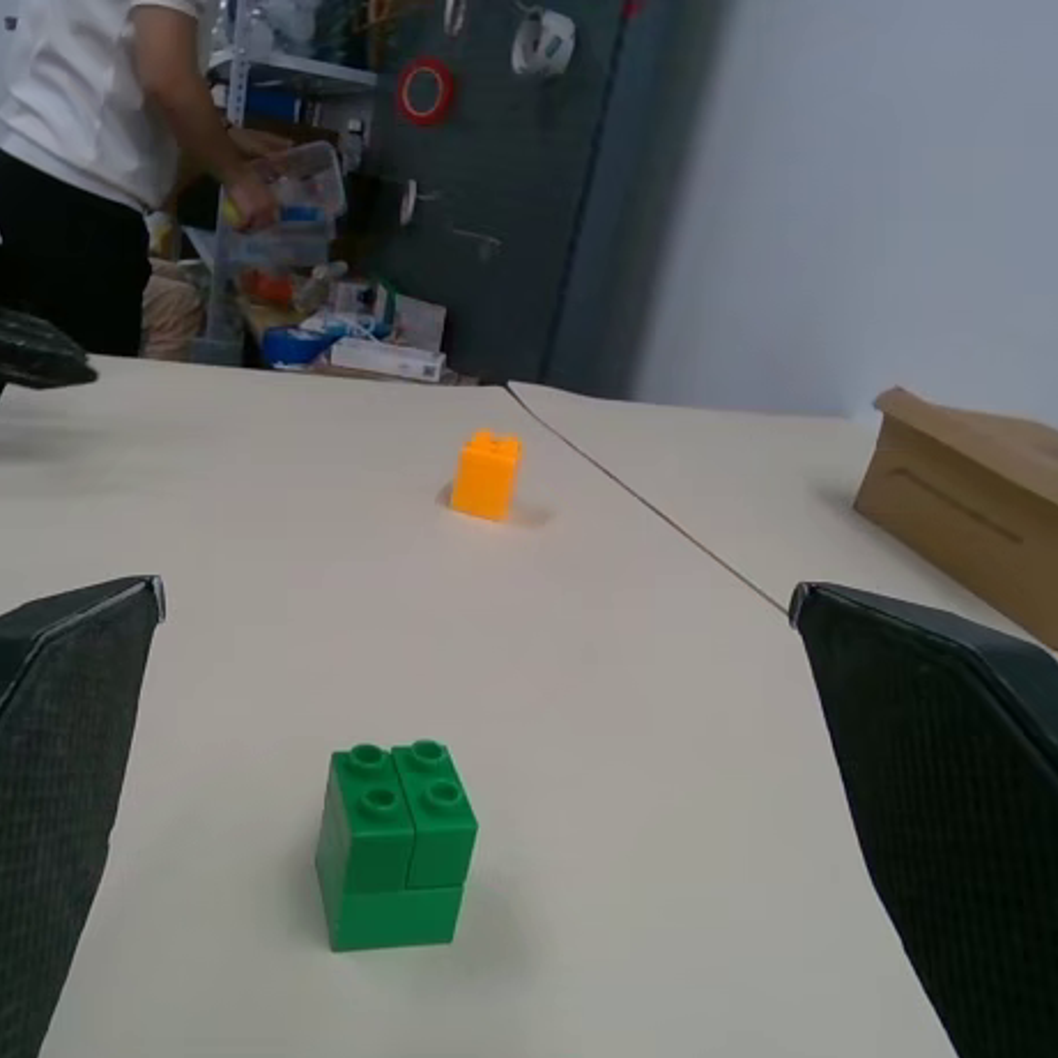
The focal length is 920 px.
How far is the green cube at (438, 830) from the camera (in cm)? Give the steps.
Physical size ~ 3.6 cm
Endpoints: (431, 742), (444, 887)
Apparent size = sqrt((444 - 431)**2 + (887 - 742)**2) = 146 px
Depth = focal length * physical size / apparent size = 920 * 3.6 / 146 = 22.7 cm
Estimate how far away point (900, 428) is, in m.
0.612
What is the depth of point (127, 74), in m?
1.157
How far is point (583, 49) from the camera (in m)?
1.133
